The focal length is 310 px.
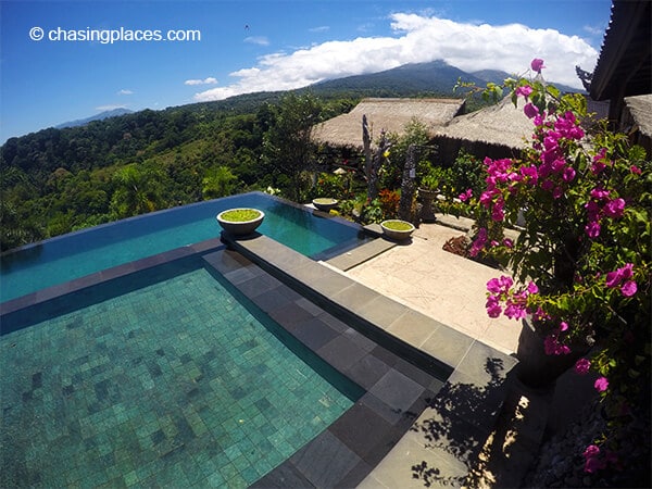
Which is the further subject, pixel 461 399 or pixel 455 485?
pixel 461 399

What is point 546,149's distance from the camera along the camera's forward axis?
2.25 meters

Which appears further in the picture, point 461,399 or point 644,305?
point 461,399

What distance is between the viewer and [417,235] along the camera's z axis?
8844 millimetres

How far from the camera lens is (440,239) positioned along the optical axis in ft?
28.3

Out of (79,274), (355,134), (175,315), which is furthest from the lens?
(355,134)

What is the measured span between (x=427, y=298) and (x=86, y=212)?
38.5m

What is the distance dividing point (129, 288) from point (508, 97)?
17.6 metres

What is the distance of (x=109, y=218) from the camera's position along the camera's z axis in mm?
14547

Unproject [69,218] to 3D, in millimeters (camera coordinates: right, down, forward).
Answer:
(-14431, -1434, 17578)

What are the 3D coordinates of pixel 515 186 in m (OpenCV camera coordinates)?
(1.47, -0.45, 2.43)

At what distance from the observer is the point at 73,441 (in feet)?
11.8

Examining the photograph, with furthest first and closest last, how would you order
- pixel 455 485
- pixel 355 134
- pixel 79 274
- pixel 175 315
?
1. pixel 355 134
2. pixel 79 274
3. pixel 175 315
4. pixel 455 485

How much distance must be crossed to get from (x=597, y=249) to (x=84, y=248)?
1084 centimetres

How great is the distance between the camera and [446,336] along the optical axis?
4.50 m

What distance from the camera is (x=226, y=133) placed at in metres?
53.8

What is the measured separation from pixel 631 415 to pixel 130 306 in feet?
22.3

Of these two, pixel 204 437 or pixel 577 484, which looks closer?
pixel 577 484

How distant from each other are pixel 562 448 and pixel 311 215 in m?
8.48

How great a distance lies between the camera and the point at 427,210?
9.84 m

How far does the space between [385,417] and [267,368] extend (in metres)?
1.78

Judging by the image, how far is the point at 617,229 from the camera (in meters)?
2.06

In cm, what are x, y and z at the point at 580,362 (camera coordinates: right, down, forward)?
(185, 86, 227)
